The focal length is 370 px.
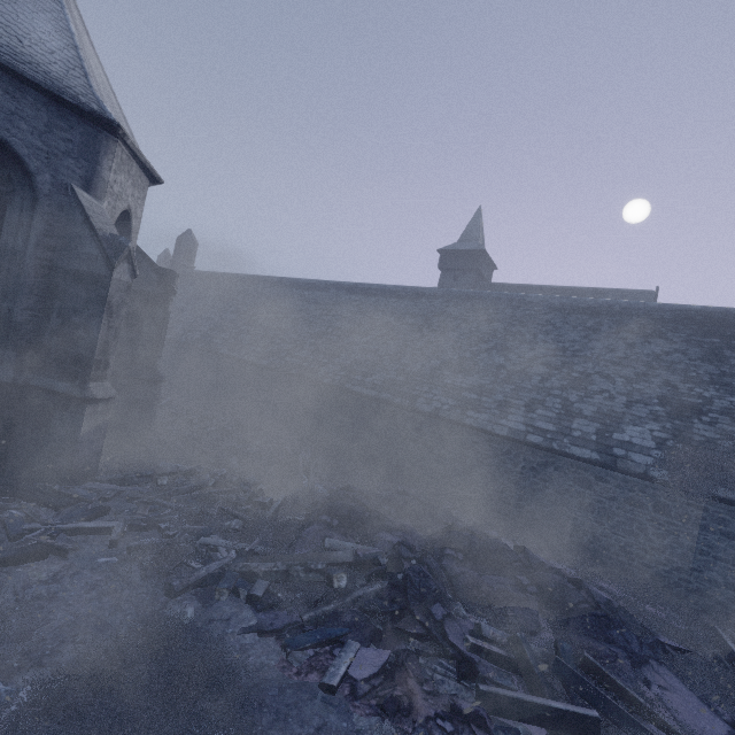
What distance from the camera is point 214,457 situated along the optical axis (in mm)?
10000

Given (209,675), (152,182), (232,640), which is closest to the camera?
(209,675)

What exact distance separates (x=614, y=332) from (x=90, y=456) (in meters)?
16.9

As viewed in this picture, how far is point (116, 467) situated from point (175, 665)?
6.27 metres

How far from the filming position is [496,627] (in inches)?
239

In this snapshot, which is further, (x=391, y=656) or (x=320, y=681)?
(x=391, y=656)

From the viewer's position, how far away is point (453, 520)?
9953 mm

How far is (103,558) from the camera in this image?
19.6ft

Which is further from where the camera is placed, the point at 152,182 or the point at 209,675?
the point at 152,182

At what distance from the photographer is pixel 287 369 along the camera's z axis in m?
17.4

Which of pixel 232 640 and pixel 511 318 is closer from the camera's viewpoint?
pixel 232 640

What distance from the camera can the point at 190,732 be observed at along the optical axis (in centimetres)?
355

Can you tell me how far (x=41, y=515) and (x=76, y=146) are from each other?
6.85m

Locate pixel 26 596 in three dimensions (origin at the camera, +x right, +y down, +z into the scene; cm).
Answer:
(-455, 306, 491)

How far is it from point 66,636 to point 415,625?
4538 millimetres

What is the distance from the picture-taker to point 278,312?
23.2 m

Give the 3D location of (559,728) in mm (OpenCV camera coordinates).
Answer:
(2302, 4323, 4398)

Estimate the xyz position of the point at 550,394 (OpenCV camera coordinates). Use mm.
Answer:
(6195, 913, 12430)

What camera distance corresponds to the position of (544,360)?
1385 centimetres

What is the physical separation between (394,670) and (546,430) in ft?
27.6

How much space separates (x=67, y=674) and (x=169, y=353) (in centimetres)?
2233

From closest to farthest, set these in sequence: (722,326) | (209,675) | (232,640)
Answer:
(209,675), (232,640), (722,326)

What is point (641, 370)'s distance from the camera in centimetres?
1237
